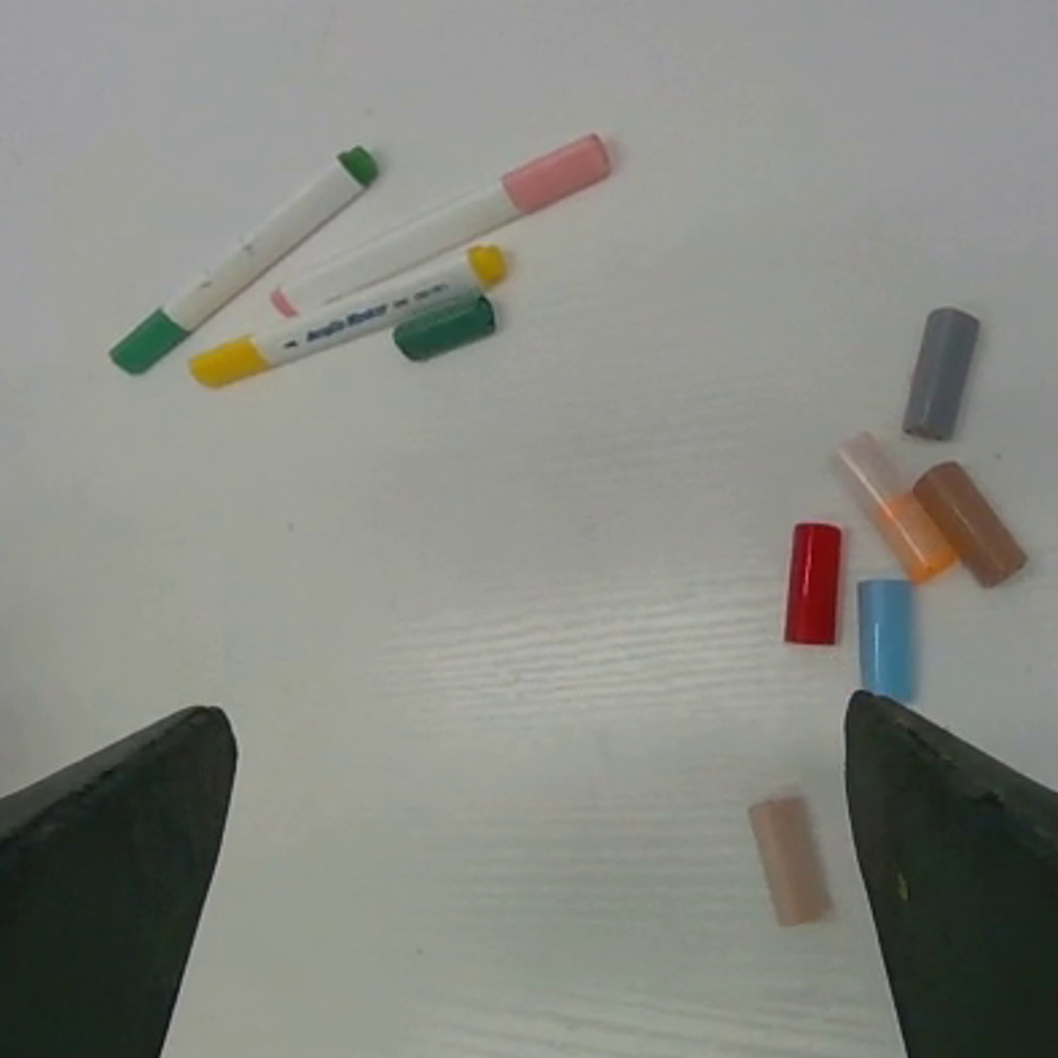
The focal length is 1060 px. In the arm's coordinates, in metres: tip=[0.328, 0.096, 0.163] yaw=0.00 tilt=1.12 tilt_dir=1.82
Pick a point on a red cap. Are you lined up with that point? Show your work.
Red cap: pixel (814, 581)
Going straight down, the gripper lands at: (795, 748)
Offset right in the image: about 0.009 m
Offset up in the image: about 0.040 m
Image right, in the arm's axes = (cos(yaw), sin(yaw)) = (cos(0.00), sin(0.00)) = (1.000, 0.000)
Image up, in the arm's axes = (-sin(yaw), cos(yaw)) = (0.000, 1.000)
Move = offset right * image right + offset up * image up = 0.009 * (1.000, 0.000) + 0.040 * (0.000, 1.000) = (0.009, 0.040) m
Goal = tip + move = (0.328, 0.096) + (0.009, 0.040) = (0.337, 0.136) m
Length of the move = sqrt(0.009^2 + 0.040^2) = 0.041 m
Lined up (within 0.02 m)? 0.041 >= 0.02, so no
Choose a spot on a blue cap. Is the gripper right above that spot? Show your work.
Blue cap: pixel (884, 600)
Going straight down, the gripper lands at: (795, 748)
Offset right in the image: about 0.026 m
Offset up in the image: about 0.034 m
Image right, in the arm's axes = (cos(yaw), sin(yaw)) = (cos(0.00), sin(0.00)) = (1.000, 0.000)
Image up, in the arm's axes = (-sin(yaw), cos(yaw)) = (0.000, 1.000)
Move = offset right * image right + offset up * image up = 0.026 * (1.000, 0.000) + 0.034 * (0.000, 1.000) = (0.026, 0.034) m
Goal = tip + move = (0.328, 0.096) + (0.026, 0.034) = (0.354, 0.130) m
Length of the move = sqrt(0.026^2 + 0.034^2) = 0.043 m
Lined up (within 0.02 m)? 0.043 >= 0.02, so no
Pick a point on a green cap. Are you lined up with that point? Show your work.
Green cap: pixel (463, 323)
Going straight down, the gripper lands at: (795, 748)
Offset right in the image: about -0.092 m
Offset up in the image: about 0.128 m
Image right, in the arm's axes = (cos(yaw), sin(yaw)) = (cos(0.00), sin(0.00)) = (1.000, 0.000)
Image up, in the arm's axes = (-sin(yaw), cos(yaw)) = (0.000, 1.000)
Move = offset right * image right + offset up * image up = -0.092 * (1.000, 0.000) + 0.128 * (0.000, 1.000) = (-0.092, 0.128) m
Goal = tip + move = (0.328, 0.096) + (-0.092, 0.128) = (0.236, 0.224) m
Length of the move = sqrt((-0.092)^2 + 0.128^2) = 0.158 m
Lined up (within 0.02 m)? 0.158 >= 0.02, so no
